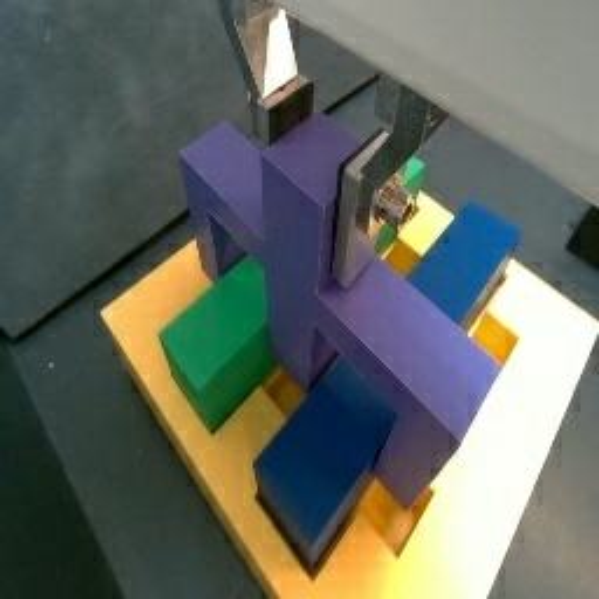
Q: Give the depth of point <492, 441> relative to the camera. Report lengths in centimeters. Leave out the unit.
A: 19.6
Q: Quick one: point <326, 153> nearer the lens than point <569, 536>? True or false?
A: True
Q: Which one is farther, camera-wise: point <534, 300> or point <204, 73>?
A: point <204, 73>
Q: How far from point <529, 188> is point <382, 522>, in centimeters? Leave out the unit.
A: 33.3
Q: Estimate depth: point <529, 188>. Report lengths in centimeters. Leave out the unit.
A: 39.3
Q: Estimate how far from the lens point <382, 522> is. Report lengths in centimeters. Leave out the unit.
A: 20.9
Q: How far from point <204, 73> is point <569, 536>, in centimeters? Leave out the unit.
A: 39.8
